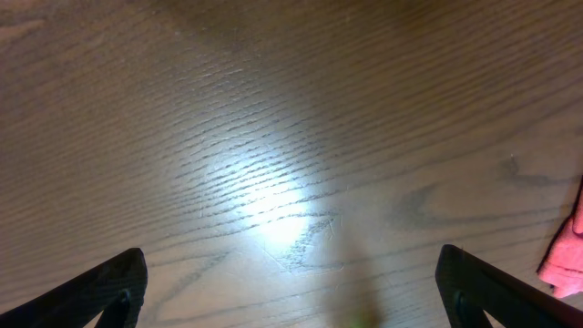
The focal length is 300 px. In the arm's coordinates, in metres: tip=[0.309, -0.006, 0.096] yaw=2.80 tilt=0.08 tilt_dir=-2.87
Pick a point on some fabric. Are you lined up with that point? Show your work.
Fabric: pixel (561, 268)
Spot straight below the gripper: (279, 154)
Error right in the picture ~ 0.230 m
Error up in the picture ~ -0.102 m
Picture right, in the arm's axes = (cos(yaw), sin(yaw)) = (cos(2.80), sin(2.80)) = (-0.942, 0.335)
Picture up, in the arm's axes = (-sin(yaw), cos(yaw)) = (-0.335, -0.942)
Move = error right * picture right + error up * picture up = 0.230 * (-0.942, 0.335) + (-0.102) * (-0.335, -0.942) = (-0.182, 0.173) m
Goal = tip + move = (0.309, -0.006) + (-0.182, 0.173) = (0.127, 0.167) m
Distance to move = sqrt((-0.182)**2 + 0.173**2) = 0.251 m
Lined up (within 0.02 m)? 0.251 >= 0.02, so no
